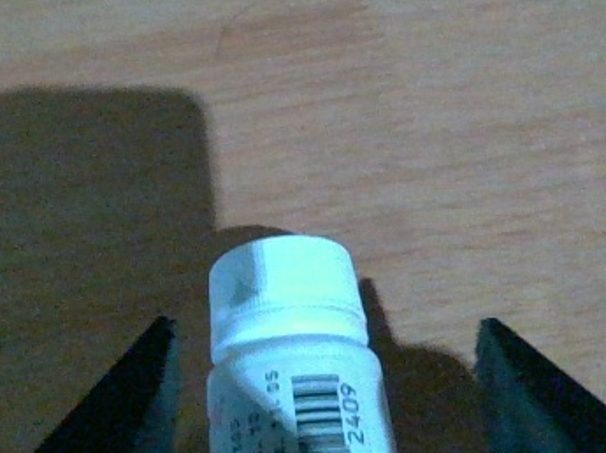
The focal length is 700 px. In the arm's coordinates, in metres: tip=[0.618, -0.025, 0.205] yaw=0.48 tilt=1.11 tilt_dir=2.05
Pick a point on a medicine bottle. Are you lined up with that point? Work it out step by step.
Medicine bottle: pixel (292, 432)
Spot straight below the gripper: (320, 344)
Gap right in the image ~ -0.004 m
Gap up in the image ~ -0.012 m
Image right, in the arm's axes = (cos(yaw), sin(yaw)) = (cos(0.48), sin(0.48)) = (0.887, 0.462)
Image up, in the arm's axes = (-sin(yaw), cos(yaw)) = (-0.462, 0.887)
Move = gap right * image right + gap up * image up = -0.004 * (0.887, 0.462) + (-0.012) * (-0.462, 0.887) = (0.002, -0.012) m
New position = tip + move = (0.618, -0.025) + (0.002, -0.012) = (0.620, -0.037) m
Length of the move = sqrt(0.002**2 + (-0.012)**2) = 0.012 m
Lined up (within 0.02 m)? 0.012 < 0.02, so yes
